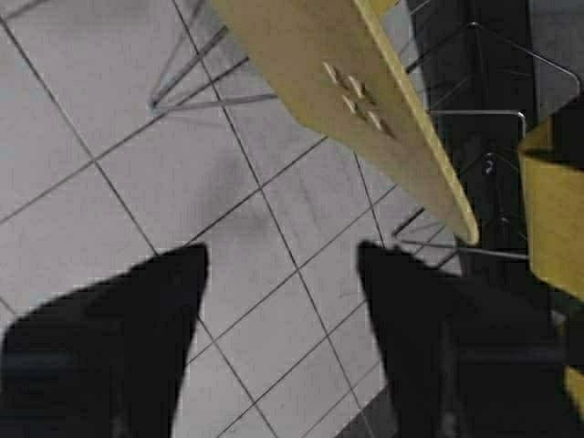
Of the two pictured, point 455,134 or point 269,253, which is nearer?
point 269,253

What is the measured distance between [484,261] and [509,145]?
43.2 centimetres

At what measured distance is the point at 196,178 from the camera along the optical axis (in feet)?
4.120

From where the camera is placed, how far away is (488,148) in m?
1.787

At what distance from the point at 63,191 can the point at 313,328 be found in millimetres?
782

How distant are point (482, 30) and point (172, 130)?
0.873m

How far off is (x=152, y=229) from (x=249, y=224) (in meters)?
0.232

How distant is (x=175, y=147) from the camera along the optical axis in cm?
120.2

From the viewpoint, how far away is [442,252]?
1.844 metres

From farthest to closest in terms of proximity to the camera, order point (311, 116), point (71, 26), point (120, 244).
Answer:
point (120, 244), point (71, 26), point (311, 116)

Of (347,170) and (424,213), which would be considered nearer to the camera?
(347,170)

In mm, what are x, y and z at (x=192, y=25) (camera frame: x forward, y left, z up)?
(1130, 189, 397)

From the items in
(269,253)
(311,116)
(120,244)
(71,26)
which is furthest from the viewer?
(269,253)

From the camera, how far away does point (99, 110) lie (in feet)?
3.563

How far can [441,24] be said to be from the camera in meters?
1.488

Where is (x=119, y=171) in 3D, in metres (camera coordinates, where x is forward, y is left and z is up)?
(1.150, 0.333, 0.126)

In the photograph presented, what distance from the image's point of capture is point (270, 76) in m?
0.729

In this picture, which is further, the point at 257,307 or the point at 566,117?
the point at 257,307

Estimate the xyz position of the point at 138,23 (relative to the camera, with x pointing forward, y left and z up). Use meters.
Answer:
(1.072, 0.277, 0.381)

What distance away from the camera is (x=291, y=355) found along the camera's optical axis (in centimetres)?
161.9

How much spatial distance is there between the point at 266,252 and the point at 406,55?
58.2 centimetres

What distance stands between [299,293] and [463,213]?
1.067 m

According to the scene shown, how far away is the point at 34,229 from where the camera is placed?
109.3 cm
